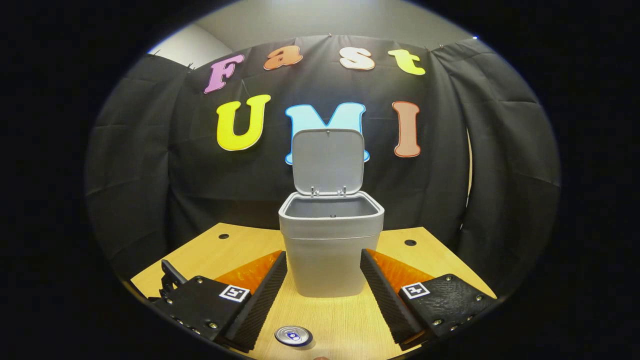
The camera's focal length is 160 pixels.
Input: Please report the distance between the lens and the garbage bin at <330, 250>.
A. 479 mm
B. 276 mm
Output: B. 276 mm
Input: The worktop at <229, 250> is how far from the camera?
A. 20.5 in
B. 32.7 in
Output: A. 20.5 in
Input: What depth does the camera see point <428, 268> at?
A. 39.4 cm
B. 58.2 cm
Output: A. 39.4 cm
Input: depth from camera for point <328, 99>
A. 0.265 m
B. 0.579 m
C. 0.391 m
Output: B. 0.579 m
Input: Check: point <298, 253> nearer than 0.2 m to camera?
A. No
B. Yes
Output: A. No
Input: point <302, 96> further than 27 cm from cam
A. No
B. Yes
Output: B. Yes
